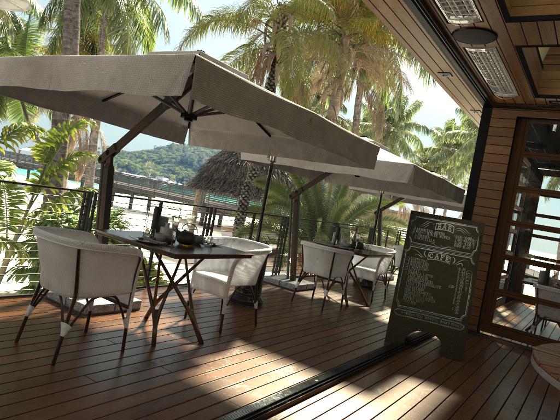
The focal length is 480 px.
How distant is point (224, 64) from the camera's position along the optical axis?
3.81 m

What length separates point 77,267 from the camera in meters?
2.99

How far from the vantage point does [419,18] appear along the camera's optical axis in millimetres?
4010

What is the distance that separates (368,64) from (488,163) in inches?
521

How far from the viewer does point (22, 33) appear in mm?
30915

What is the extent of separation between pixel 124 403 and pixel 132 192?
45.9 metres

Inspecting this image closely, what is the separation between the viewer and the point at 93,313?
4.08m

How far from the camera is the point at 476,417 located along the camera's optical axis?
340 cm

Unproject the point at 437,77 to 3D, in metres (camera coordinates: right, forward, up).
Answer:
(1.83, 5.66, 1.44)

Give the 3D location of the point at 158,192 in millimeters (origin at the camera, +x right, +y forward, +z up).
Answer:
(-10404, 41459, 681)

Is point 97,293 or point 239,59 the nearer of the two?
point 97,293

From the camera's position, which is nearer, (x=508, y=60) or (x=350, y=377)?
(x=350, y=377)

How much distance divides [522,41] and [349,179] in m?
4.21

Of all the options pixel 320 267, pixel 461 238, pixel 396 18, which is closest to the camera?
pixel 396 18

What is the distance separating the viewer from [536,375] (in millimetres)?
4778

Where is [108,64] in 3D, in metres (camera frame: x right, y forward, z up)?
(-0.95, 2.69, 0.76)

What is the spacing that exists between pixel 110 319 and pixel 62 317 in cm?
106

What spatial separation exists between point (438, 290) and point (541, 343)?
6.49 feet

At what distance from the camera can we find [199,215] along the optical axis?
5449 cm

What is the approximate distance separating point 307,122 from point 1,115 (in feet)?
109

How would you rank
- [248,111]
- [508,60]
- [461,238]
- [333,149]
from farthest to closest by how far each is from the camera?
[461,238] > [508,60] > [333,149] > [248,111]

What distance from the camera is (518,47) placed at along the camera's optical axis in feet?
14.2

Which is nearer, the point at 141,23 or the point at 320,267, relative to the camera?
the point at 320,267
